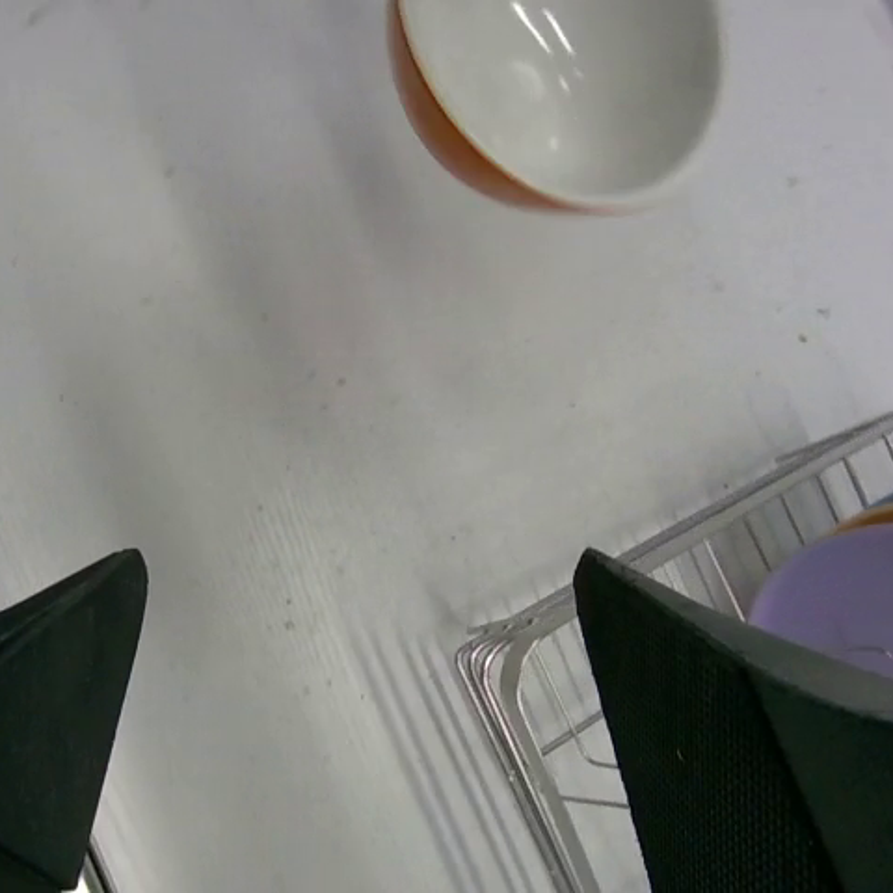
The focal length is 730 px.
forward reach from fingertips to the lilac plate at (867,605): 8.3 cm
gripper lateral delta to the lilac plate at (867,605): right: 24.0 cm
